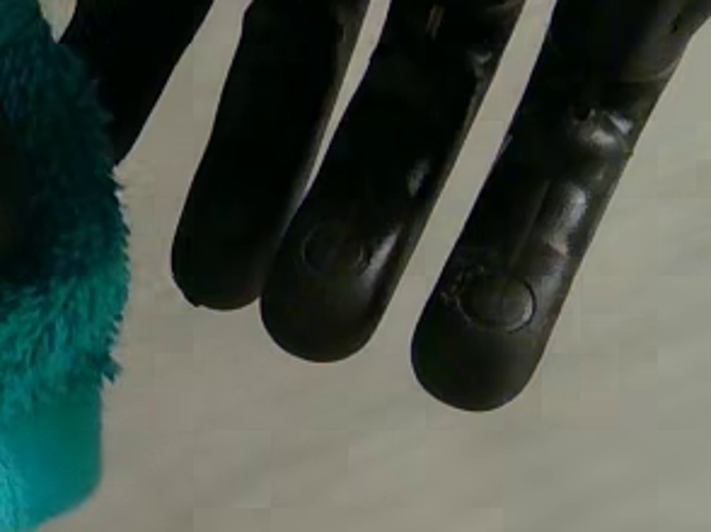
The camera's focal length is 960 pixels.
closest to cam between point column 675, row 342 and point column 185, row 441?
point column 185, row 441
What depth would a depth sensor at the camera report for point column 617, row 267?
63.5 cm
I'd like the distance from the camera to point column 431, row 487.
58.9 cm
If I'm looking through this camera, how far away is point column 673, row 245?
64.7 cm
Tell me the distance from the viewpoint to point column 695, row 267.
65.0 cm
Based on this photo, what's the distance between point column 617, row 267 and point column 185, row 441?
29.2 cm
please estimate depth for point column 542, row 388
61.5 cm
